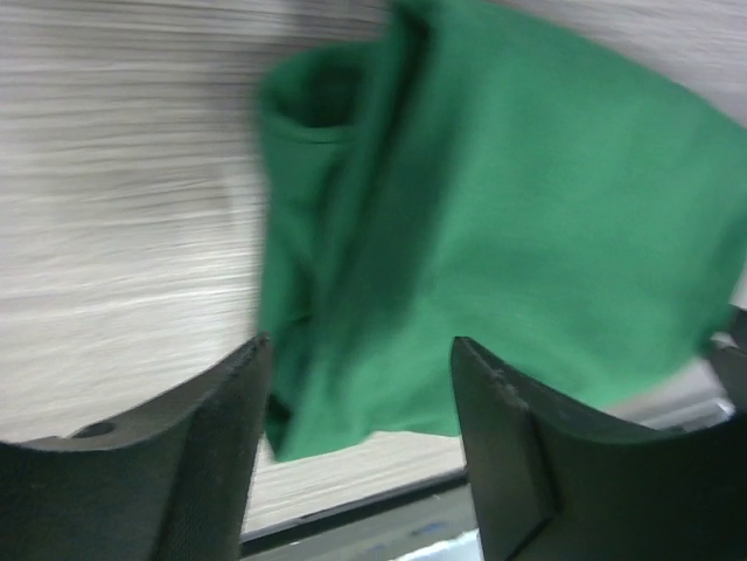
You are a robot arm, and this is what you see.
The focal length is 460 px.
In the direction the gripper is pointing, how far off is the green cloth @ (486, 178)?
~5 cm
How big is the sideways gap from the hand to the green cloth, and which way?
right 4 cm
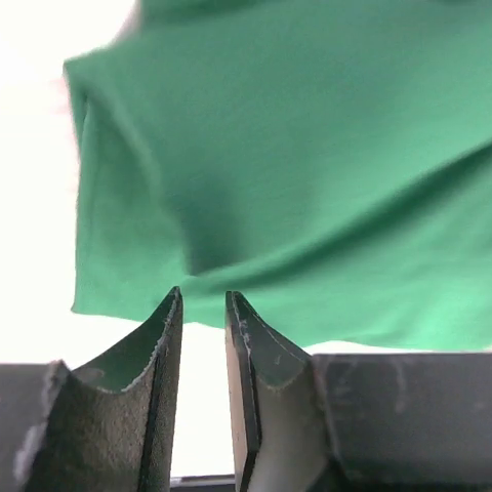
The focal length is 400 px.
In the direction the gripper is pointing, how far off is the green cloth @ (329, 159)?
~7 cm
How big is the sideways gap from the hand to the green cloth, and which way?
right 6 cm
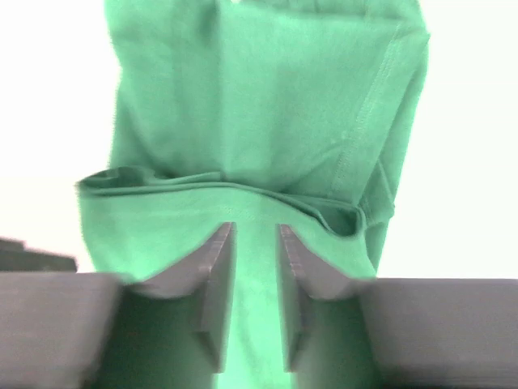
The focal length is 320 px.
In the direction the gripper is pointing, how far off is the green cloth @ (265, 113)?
~11 cm
